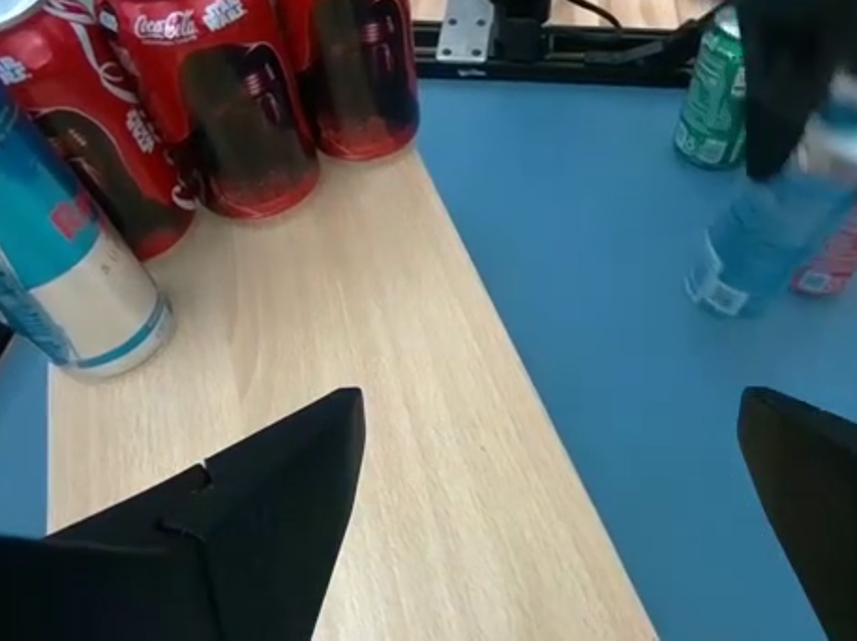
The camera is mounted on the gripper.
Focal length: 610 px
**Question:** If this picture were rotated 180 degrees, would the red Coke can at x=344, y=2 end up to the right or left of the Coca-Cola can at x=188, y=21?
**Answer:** Left

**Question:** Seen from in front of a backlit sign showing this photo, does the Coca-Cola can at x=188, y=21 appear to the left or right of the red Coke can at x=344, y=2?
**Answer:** Left

